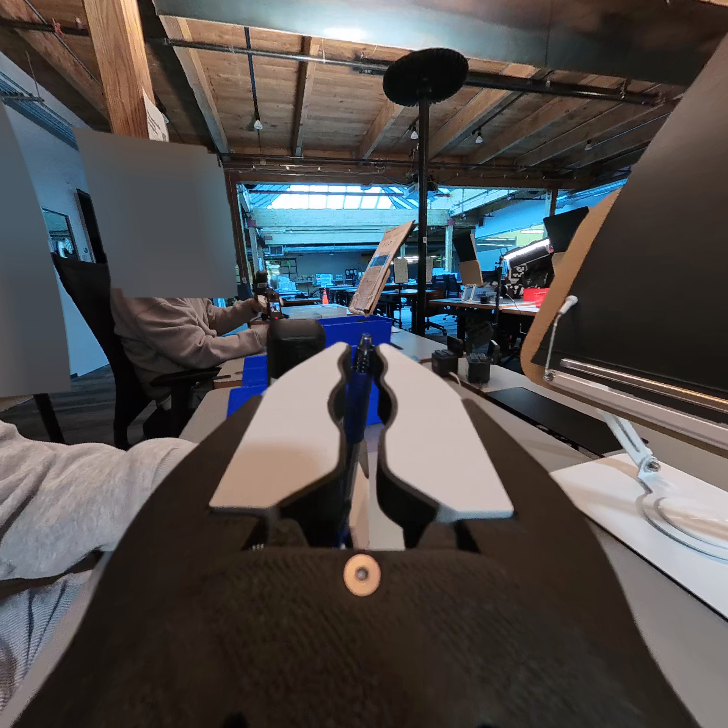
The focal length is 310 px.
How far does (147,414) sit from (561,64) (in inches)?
162.45

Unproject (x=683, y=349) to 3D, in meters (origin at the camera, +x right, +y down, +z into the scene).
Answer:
(0.247, -0.011, 0.237)

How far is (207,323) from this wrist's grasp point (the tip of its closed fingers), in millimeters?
1105

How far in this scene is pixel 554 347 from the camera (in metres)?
0.340

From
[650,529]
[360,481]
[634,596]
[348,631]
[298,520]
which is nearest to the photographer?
[348,631]

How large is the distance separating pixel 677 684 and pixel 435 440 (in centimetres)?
26.8

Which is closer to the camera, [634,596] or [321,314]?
[634,596]

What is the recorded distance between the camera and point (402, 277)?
4.177 m

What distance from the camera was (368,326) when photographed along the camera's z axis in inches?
41.41

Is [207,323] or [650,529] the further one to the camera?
[207,323]

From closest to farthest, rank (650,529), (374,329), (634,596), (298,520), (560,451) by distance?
(298,520), (634,596), (650,529), (560,451), (374,329)

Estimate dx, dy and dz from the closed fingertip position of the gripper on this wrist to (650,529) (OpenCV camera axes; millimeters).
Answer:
(274, 165, 147)

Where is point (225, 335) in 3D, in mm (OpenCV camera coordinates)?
(-528, -109, 1163)

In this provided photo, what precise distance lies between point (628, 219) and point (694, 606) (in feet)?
1.120

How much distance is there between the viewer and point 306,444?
79mm

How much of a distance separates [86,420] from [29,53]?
3.785 meters

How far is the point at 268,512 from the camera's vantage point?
0.064 meters

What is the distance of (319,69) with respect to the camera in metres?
3.647

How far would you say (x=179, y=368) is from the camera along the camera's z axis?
1044 mm

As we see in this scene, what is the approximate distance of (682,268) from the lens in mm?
255

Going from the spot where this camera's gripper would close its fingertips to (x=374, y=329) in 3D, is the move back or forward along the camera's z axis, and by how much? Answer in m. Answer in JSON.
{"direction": "forward", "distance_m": 0.921}

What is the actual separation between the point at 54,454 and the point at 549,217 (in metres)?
2.216

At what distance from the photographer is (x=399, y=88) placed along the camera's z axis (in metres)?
1.523

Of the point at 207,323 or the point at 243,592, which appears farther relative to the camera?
the point at 207,323

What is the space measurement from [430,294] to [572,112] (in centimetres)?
361.0

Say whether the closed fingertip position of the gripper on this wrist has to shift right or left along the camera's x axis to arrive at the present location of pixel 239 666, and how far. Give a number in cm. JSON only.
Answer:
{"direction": "left", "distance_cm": 1.6}

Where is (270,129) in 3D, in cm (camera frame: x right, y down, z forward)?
(-150.6, -377.3, 492.2)
